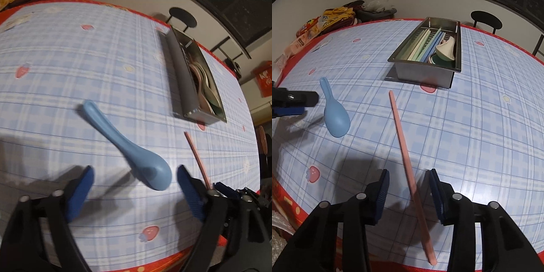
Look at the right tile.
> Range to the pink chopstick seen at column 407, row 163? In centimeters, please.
13.4
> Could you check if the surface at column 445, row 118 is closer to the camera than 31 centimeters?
yep
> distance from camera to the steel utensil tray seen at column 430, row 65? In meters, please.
0.142
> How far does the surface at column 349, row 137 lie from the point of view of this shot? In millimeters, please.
156
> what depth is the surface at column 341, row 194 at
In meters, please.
0.127
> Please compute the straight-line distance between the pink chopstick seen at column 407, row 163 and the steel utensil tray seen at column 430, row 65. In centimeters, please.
12.1
